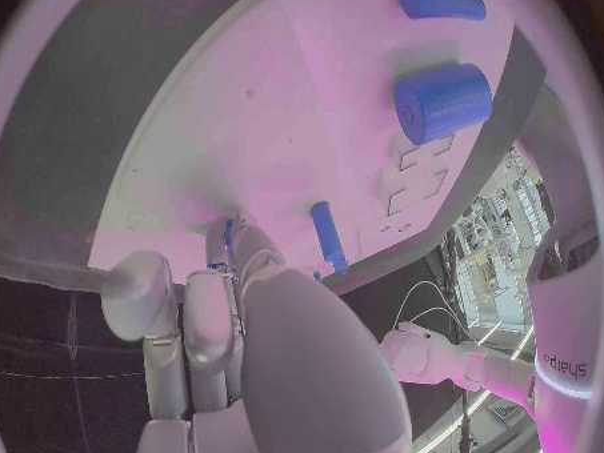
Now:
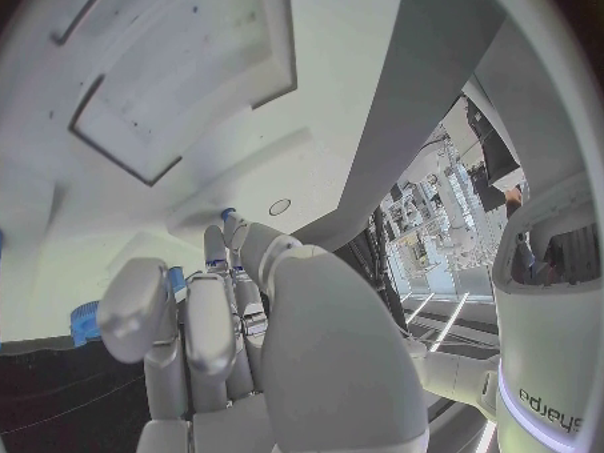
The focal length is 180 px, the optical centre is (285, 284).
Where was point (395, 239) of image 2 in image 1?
[464, 257]
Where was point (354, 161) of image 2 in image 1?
[442, 203]
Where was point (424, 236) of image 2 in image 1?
[494, 256]
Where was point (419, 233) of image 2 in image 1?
[489, 253]
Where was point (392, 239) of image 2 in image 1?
[462, 257]
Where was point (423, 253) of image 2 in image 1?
[492, 275]
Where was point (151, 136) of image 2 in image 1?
[399, 202]
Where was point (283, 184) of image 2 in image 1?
[409, 216]
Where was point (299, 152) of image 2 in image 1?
[421, 203]
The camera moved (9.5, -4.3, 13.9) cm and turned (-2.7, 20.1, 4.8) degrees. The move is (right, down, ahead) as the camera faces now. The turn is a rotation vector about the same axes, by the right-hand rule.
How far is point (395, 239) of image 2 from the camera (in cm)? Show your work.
Same point in image 1: (464, 257)
Lens distortion: too large to triangulate
Estimated depth ≈ 274.9 cm
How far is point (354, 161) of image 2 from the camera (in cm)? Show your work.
Same point in image 1: (442, 203)
Lens distortion: too large to triangulate
Estimated depth ≈ 15.9 cm
